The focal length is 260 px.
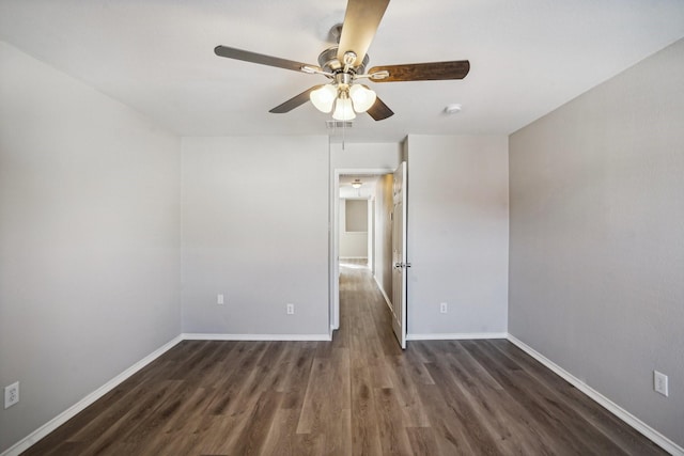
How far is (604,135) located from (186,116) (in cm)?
356

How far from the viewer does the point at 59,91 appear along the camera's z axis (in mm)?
1748

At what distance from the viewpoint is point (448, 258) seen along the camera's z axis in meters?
3.03

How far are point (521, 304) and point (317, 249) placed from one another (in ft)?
7.70

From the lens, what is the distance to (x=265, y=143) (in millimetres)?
3051

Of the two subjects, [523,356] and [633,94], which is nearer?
[633,94]

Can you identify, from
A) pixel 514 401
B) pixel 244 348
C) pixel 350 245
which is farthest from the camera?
pixel 350 245

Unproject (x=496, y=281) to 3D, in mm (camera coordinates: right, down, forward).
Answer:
(1832, 634, 3025)

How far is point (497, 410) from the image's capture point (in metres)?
1.84

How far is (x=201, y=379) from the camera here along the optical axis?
2.23 m

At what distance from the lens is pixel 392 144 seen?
3.27 metres

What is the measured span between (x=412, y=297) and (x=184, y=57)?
2.98 meters

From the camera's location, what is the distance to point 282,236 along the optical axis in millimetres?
3053

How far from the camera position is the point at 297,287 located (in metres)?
3.04

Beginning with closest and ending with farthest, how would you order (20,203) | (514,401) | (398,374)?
(20,203), (514,401), (398,374)

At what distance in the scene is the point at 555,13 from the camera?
1.28 m

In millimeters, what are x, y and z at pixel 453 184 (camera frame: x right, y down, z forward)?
(1329, -522, 3035)

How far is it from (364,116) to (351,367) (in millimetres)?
2423

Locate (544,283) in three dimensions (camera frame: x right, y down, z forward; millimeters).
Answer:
(1978, 543, 2490)

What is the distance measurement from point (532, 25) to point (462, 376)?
258 cm

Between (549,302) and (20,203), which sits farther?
(549,302)

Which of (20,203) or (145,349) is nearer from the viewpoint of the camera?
(20,203)

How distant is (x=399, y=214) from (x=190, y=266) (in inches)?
101
